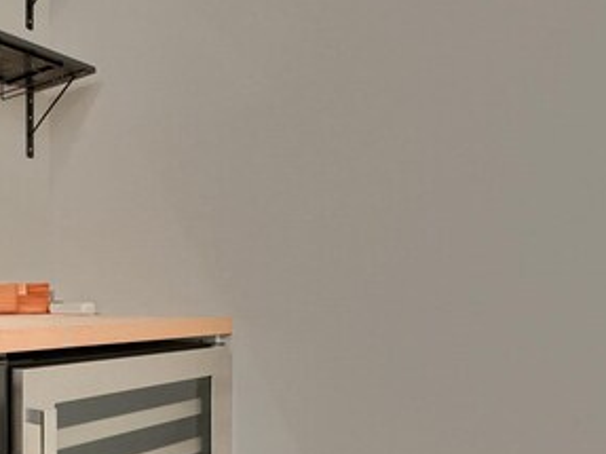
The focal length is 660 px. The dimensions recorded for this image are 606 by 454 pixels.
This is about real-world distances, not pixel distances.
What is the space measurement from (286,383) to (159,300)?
0.39 meters

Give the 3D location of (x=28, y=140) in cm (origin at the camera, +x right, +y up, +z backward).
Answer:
(-76, 24, -175)

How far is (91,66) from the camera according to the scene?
5.51ft

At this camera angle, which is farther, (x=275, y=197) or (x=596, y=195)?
(x=275, y=197)

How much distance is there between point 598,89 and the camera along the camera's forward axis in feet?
3.74

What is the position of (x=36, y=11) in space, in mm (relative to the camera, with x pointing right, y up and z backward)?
(-754, 607, -1817)

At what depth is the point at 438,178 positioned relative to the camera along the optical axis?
125 centimetres

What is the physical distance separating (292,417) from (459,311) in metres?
0.40

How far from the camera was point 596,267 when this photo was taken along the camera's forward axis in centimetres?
112

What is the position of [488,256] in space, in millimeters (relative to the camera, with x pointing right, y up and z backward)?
(311, -55, -1193)

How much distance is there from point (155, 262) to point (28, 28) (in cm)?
78

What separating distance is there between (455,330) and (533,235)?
0.20m

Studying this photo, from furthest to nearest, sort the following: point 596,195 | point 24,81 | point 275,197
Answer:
point 24,81 → point 275,197 → point 596,195

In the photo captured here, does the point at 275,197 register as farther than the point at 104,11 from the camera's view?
No

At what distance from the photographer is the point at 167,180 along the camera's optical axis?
1560 millimetres

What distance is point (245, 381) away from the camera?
139 centimetres

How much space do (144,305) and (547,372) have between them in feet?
2.92

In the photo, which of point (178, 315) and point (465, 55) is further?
point (178, 315)

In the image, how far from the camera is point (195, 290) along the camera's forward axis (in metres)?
1.49

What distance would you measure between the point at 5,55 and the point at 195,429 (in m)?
0.98

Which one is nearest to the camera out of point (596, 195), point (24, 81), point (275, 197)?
point (596, 195)

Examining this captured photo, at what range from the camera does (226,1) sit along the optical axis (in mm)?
1523

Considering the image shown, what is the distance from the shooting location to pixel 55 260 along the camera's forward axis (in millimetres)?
1751
